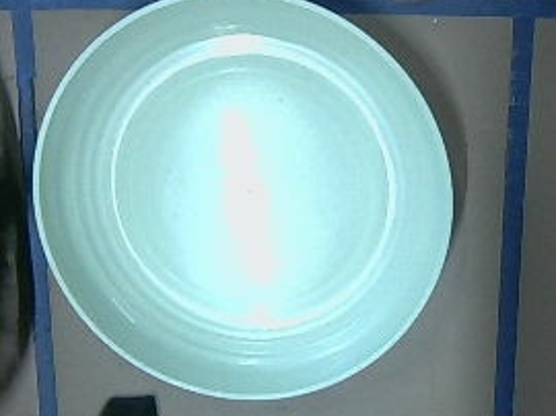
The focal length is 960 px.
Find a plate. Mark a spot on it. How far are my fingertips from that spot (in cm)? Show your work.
Where the fingertips would meet: pixel (447, 414), depth ~ 15.9 cm
Plate: pixel (246, 194), depth ~ 46.7 cm
Ahead = object depth - fingertip depth = 46.7 - 15.9 = 30.8 cm
Right of the fingertips ~ -7.6 cm
Down from the fingertips ~ -3.2 cm
Total distance = sqrt(ahead**2 + right**2 + down**2) = sqrt(30.8**2 + (-7.6)**2 + (-3.2)**2) = 31.9 cm
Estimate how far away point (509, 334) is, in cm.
48.3
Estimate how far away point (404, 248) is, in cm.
46.0
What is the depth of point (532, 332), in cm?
48.1
